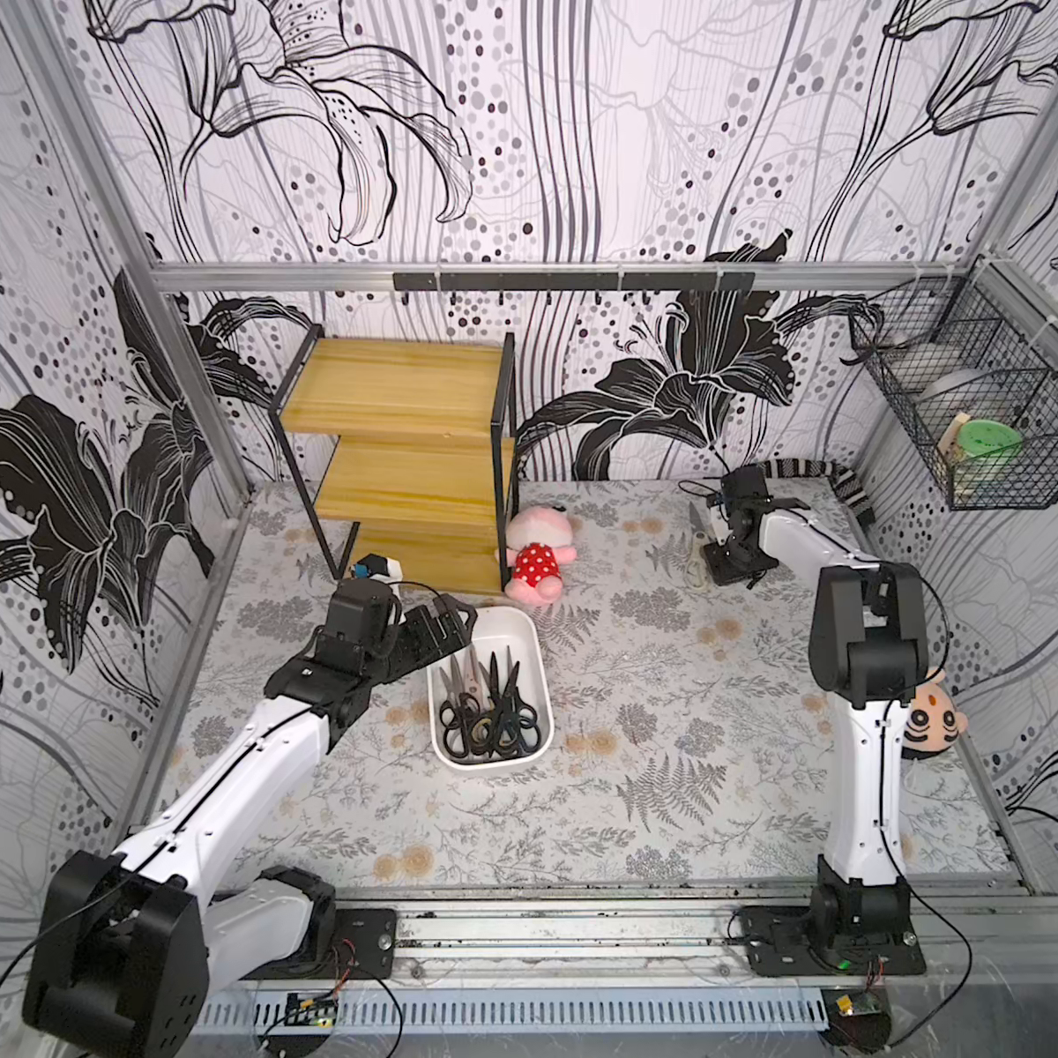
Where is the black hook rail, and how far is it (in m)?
(401, 280), 0.927 m
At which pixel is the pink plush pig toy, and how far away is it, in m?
(539, 538), 1.072 m
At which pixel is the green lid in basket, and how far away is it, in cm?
(976, 438), 80.9 cm
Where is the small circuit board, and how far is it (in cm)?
(322, 1012), 73.9 cm
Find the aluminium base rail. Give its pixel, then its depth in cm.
(984, 939), 75.2 cm
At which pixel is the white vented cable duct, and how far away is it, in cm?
(250, 1013), 71.7 cm
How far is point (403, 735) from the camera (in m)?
0.92
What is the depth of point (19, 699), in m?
0.73
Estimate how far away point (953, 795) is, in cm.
85.8
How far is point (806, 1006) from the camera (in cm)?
71.6
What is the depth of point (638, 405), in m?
1.14
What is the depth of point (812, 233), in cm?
91.5
